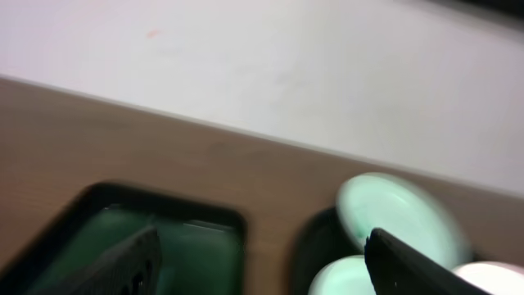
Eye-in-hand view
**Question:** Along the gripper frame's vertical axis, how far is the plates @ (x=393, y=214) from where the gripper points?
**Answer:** 216 millimeters down.

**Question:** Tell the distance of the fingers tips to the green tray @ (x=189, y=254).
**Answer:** Around 231 millimeters.

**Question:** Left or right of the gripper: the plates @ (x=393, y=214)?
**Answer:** Right.

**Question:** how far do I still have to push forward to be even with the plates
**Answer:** Around 271 millimeters.

